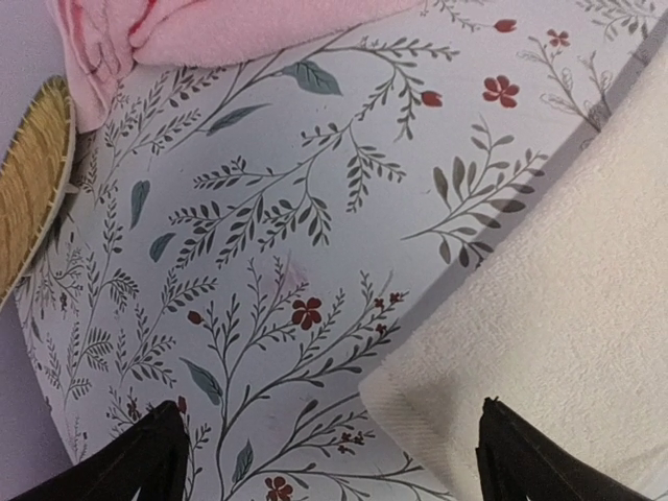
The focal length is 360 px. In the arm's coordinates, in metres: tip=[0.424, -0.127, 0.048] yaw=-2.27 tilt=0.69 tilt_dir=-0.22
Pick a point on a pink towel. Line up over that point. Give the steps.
Pink towel: pixel (108, 36)
Going straight down, the gripper lands at: (363, 397)
Offset right in the picture ≈ -0.164 m
Offset up in the picture ≈ 0.207 m
Picture right, in the arm's axes = (cos(yaw), sin(yaw)) = (cos(-2.27), sin(-2.27)) = (-0.644, -0.765)
Picture up, in the arm's axes = (-sin(yaw), cos(yaw)) = (0.765, -0.644)
Move = offset right × picture right + offset up × picture up = -0.164 × (-0.644, -0.765) + 0.207 × (0.765, -0.644) = (0.264, -0.008) m
Goal = tip + move = (0.424, -0.127) + (0.264, -0.008) = (0.688, -0.135) m
Distance to move = √(0.264² + (-0.008)²) = 0.264 m
Lined up to begin with (within 0.02 m)? 0.264 ≥ 0.02, so no
